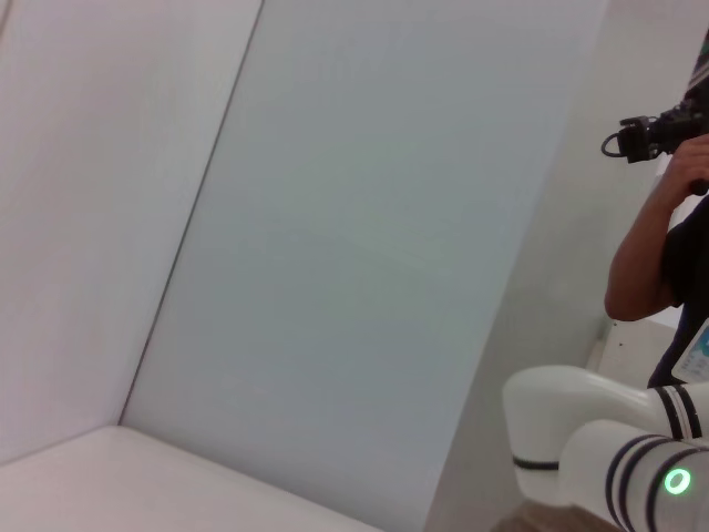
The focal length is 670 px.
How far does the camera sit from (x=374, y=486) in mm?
794

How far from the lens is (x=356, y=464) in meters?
0.795

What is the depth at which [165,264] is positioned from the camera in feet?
2.623

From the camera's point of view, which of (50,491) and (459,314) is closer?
(50,491)

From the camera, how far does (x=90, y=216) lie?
0.607 metres

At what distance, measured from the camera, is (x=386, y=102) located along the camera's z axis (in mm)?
783

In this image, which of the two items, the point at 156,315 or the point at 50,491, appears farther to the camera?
the point at 156,315

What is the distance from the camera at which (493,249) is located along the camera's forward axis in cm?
77.5

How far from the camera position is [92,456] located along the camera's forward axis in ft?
2.317

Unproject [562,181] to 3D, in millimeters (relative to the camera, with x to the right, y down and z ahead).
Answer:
(495, -203, 1562)

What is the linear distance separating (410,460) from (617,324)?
3.095 ft

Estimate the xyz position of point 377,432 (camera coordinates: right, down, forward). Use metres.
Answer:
(0.035, 0.192, 0.792)

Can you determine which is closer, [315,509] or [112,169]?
[112,169]

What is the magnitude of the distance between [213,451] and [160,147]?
1.196ft

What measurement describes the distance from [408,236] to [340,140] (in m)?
0.138

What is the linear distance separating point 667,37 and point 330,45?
3.578 feet

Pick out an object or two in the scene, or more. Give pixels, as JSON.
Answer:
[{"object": "person", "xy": [665, 221]}]

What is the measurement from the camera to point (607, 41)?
1.551 m
